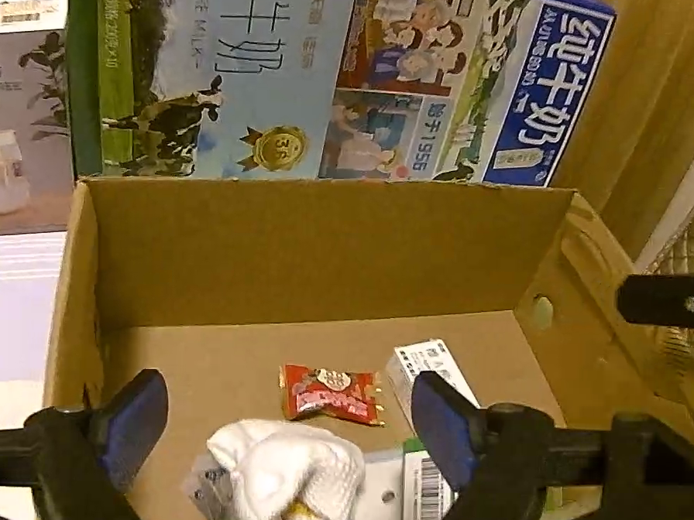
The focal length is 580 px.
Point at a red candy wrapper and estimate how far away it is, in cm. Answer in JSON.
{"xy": [331, 391], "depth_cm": 36.5}
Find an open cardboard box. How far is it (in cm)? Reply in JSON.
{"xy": [307, 195], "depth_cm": 33.8}
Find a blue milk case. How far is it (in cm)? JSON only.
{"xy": [470, 83], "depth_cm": 50.0}
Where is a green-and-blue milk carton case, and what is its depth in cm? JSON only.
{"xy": [212, 35], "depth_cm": 37.9}
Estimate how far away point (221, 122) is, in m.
0.432
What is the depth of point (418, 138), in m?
0.533
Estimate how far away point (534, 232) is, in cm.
39.3
